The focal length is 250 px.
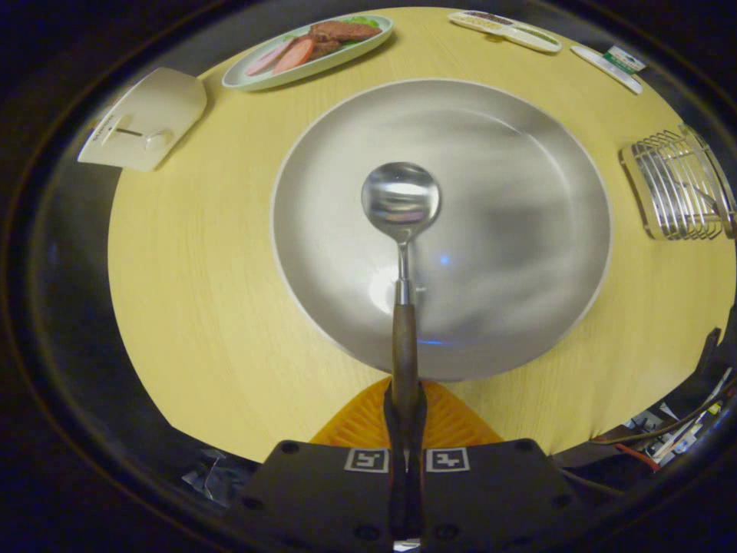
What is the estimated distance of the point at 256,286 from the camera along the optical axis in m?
0.184

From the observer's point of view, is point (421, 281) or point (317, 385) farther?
point (317, 385)

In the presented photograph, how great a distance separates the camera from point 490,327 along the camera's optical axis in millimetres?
140

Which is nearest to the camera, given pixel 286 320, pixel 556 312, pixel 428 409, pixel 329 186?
pixel 428 409

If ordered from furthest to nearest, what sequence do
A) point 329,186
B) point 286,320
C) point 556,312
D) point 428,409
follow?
1. point 286,320
2. point 329,186
3. point 556,312
4. point 428,409

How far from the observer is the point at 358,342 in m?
0.142

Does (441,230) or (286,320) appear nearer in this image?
(441,230)

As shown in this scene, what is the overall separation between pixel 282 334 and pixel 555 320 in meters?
0.191

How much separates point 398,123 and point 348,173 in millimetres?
54

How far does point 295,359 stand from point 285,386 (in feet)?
0.116

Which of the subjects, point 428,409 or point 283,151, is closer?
point 428,409

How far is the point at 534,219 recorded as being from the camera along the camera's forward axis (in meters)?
0.132

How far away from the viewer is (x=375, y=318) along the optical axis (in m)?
0.153

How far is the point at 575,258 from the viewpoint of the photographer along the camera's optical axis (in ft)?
0.389

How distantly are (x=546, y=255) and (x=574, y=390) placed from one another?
13.8 centimetres

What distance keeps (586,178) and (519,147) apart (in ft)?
0.170

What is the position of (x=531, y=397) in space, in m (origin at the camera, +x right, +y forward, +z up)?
(0.125, 0.145, -0.110)

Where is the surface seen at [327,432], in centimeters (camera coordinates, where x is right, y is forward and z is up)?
(-2.0, 8.2, -7.1)

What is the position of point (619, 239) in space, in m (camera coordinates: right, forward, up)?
(0.194, 0.122, 0.038)

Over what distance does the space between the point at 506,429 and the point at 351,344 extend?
0.527 feet

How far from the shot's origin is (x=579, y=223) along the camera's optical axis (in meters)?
0.116

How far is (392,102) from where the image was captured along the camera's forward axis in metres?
0.132

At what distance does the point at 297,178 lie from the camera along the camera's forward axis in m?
0.146
